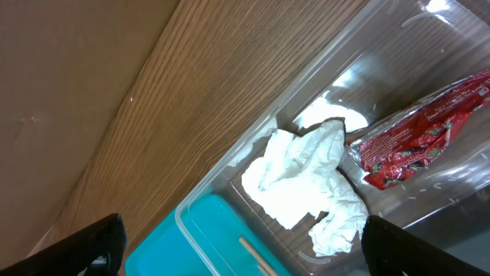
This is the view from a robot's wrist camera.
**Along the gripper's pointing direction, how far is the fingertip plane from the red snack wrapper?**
12.1 cm

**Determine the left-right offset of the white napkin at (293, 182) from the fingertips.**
right: 5.2 cm

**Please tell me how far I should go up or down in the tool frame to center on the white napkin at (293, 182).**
down: 8.1 cm

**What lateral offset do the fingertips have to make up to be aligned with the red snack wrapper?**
right: 14.2 cm

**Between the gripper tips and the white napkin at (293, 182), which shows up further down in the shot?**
the gripper tips

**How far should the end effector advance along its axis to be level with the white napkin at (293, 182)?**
14.5 cm

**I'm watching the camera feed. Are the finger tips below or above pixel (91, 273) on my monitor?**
above

